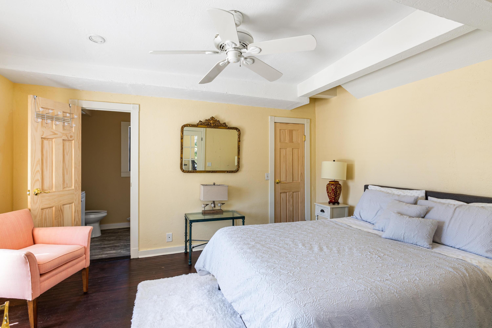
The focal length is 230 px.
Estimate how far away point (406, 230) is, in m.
1.924
